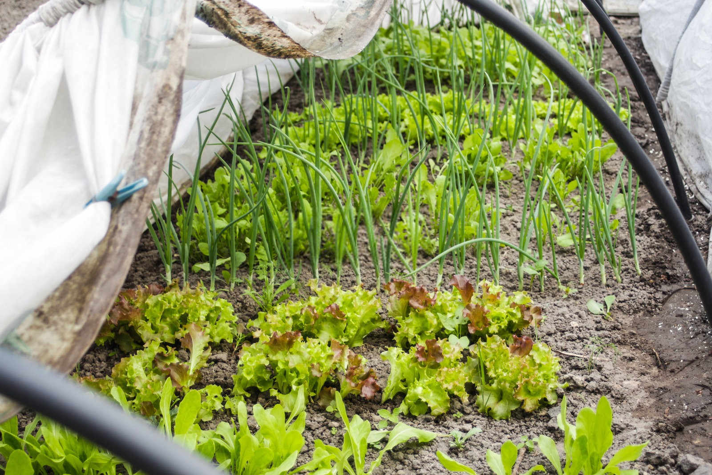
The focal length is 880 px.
Q: Nearer to camera: the small weed @ [269, 288], or the blue clothespin @ [118, 193]? Reply in plain English.
A: It's the blue clothespin.
Q: For a 4.8 cm opening, is the small weed @ [269, 288] narrow enough? (Y/N)
A: N
Q: How long is the blue clothespin @ [118, 193], measured along its longest visible side? Report lengths in centimetres. Reply in plain English.
A: Somewhere around 6.7 cm.
